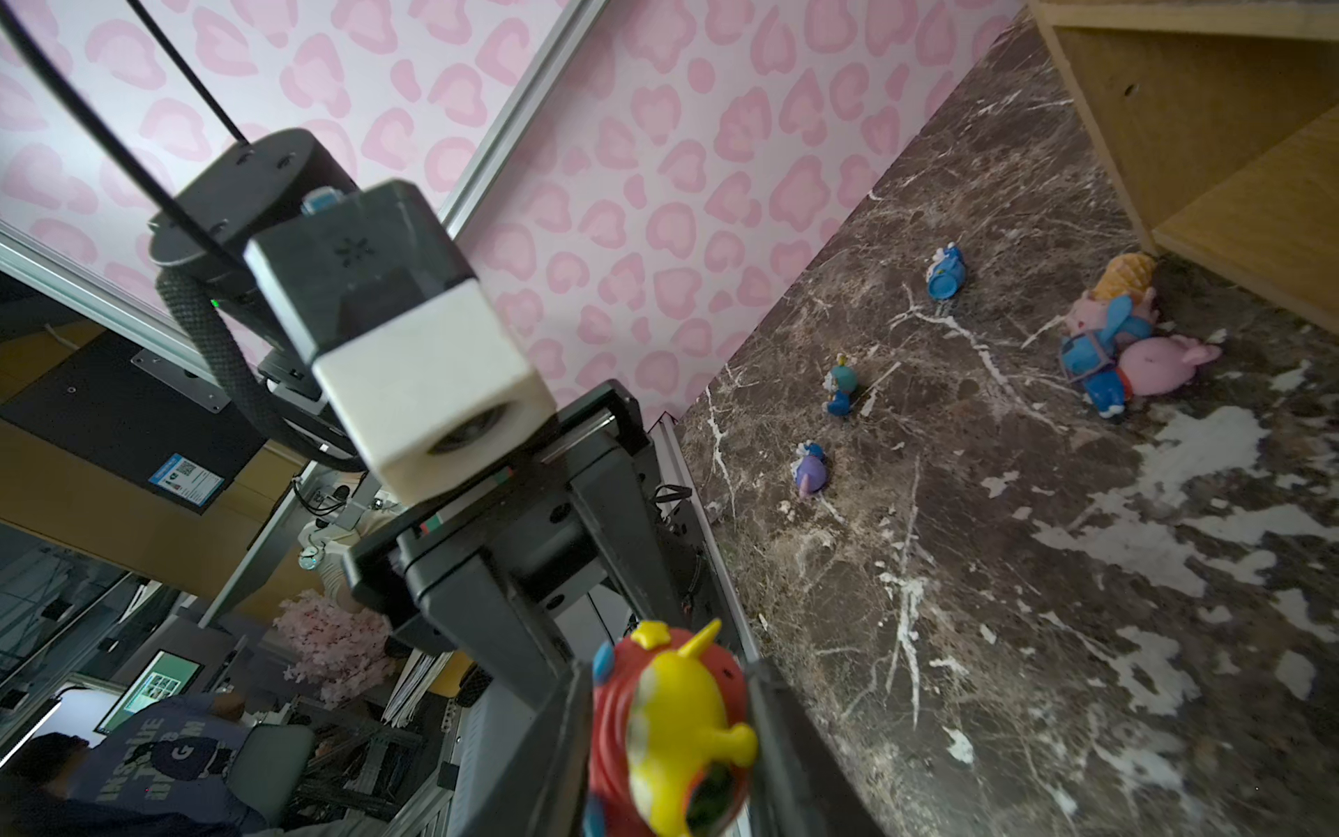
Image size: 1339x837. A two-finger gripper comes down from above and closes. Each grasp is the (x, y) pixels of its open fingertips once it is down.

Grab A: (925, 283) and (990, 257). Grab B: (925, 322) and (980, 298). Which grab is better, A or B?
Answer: A

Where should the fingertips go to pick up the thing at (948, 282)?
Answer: [[923, 289], [989, 263]]

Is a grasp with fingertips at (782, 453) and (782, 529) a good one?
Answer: No

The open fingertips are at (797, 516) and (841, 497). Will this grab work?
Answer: No

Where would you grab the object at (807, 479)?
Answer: [[816, 435], [817, 515]]

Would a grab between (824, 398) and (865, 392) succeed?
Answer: Yes

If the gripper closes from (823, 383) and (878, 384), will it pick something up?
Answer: Yes

